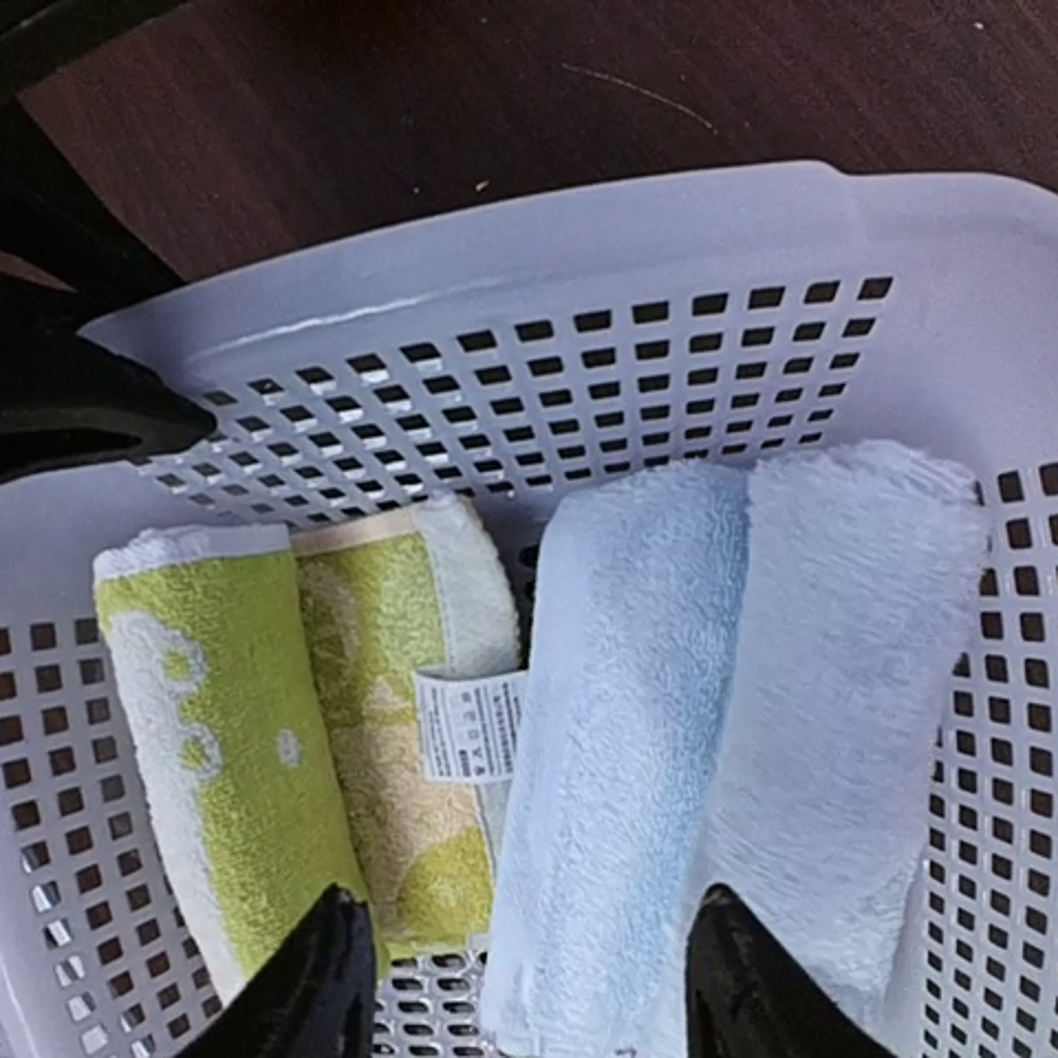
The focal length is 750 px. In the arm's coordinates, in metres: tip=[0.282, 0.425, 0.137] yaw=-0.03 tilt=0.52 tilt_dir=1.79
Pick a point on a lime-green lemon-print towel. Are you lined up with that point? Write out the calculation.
Lime-green lemon-print towel: at (274, 726)
Where the gripper would land: (573, 787)
Error right in the picture: about -0.070 m
Error up in the picture: about 0.015 m
Picture right, in the arm's axes = (cos(yaw), sin(yaw)) = (cos(-0.03), sin(-0.03)) = (1.000, -0.030)
Picture up, in the arm's axes = (-sin(yaw), cos(yaw)) = (0.030, 1.000)
Move = error right * picture right + error up * picture up = -0.070 * (1.000, -0.030) + 0.015 * (0.030, 1.000) = (-0.070, 0.017) m
Target = tip + move = (0.282, 0.425) + (-0.070, 0.017) = (0.212, 0.442) m
Length of the move = sqrt((-0.070)^2 + 0.017^2) = 0.072 m
Lined up (within 0.02 m)? 0.072 >= 0.02, so no
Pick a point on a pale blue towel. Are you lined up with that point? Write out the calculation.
Pale blue towel: at (748, 684)
Where the gripper would land: (573, 787)
Error right in the picture: about 0.038 m
Error up in the picture: about 0.026 m
Picture right, in the arm's axes = (cos(yaw), sin(yaw)) = (cos(-0.03), sin(-0.03)) = (1.000, -0.030)
Picture up, in the arm's axes = (-sin(yaw), cos(yaw)) = (0.030, 1.000)
Move = error right * picture right + error up * picture up = 0.038 * (1.000, -0.030) + 0.026 * (0.030, 1.000) = (0.039, 0.025) m
Target = tip + move = (0.282, 0.425) + (0.039, 0.025) = (0.321, 0.450) m
Length of the move = sqrt(0.039^2 + 0.025^2) = 0.046 m
Lined up (within 0.02 m)? 0.046 >= 0.02, so no
